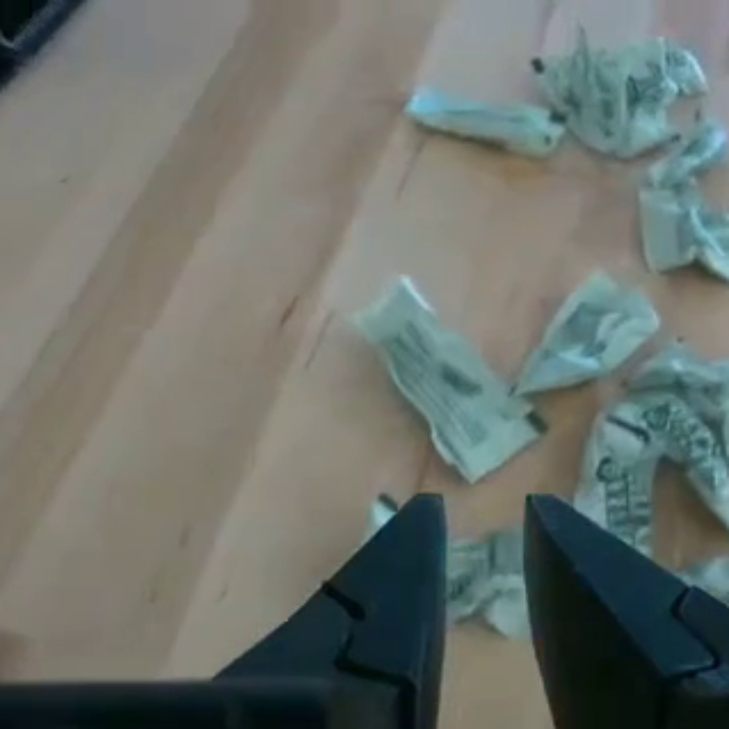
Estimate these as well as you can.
A ruler laid along the pale paper sachet at pixel [483, 421] would read about 0.060 m.
To grasp the pale paper sachet at pixel [483, 421], the gripper must open about 0.023 m.
The estimated depth of the pale paper sachet at pixel [483, 421] from the camera is 0.207 m.
